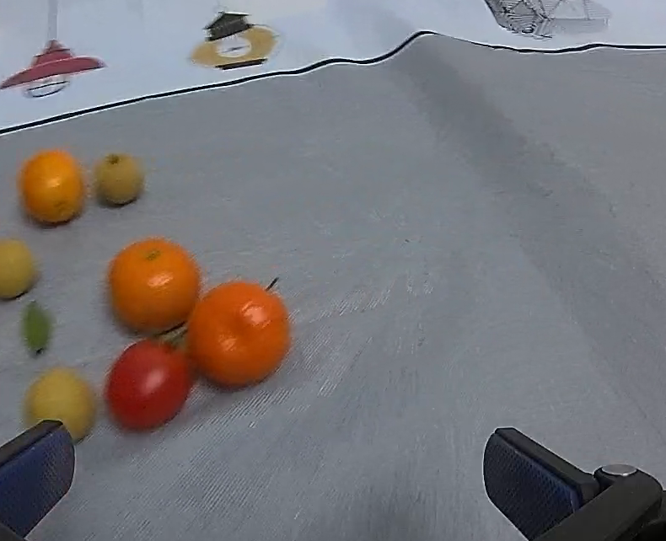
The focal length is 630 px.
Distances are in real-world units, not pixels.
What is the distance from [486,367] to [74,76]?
34.6 cm

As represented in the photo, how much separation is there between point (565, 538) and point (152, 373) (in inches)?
6.78

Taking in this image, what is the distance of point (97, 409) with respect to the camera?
225 mm

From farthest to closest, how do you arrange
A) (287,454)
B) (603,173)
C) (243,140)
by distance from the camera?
(243,140), (603,173), (287,454)

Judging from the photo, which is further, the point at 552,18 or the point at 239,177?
the point at 552,18

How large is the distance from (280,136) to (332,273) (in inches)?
4.30

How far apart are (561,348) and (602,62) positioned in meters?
0.277

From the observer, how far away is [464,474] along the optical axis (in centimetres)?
20.7

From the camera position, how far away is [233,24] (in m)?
0.444

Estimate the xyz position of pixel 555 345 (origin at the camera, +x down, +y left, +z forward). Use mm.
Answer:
(30, -91, 246)

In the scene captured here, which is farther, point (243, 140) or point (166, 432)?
point (243, 140)

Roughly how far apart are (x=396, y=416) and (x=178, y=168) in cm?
18.6

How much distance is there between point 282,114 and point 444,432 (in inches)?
8.66

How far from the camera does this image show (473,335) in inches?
9.86

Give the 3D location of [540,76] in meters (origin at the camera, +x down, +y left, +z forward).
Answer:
(-0.130, -0.141, 0.394)

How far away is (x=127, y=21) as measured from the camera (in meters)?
0.450

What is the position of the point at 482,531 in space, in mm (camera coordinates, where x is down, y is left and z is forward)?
(85, -51, 192)

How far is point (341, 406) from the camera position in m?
0.228

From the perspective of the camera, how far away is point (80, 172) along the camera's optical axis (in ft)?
0.992

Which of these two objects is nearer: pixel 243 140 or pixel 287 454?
pixel 287 454

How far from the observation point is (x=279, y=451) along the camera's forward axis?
0.215 meters

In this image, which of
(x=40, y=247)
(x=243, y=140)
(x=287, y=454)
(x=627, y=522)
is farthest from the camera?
(x=243, y=140)

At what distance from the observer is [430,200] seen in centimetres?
30.9
